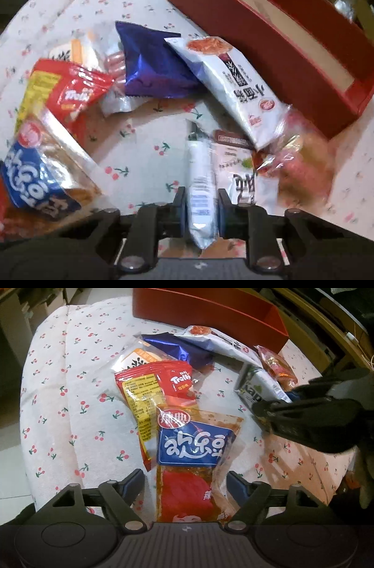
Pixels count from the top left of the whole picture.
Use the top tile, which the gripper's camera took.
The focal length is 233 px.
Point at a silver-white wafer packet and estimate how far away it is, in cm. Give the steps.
Pixel: (200, 173)
Opposite edges: (187, 193), (217, 192)
Apparent size = sqrt((217 - 187)^2 + (193 - 192)^2) = 30 px
True size: about 1.6 cm
Distance from the camera = focal length * true size / apparent size = 233 * 1.6 / 30 = 12.4 cm
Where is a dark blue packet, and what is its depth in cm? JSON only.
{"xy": [151, 70], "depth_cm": 18.5}
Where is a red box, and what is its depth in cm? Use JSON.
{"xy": [260, 27], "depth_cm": 20.3}
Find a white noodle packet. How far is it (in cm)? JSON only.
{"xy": [229, 79], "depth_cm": 19.8}
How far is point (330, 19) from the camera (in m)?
0.286
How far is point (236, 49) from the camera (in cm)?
22.7
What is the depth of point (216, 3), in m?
0.228
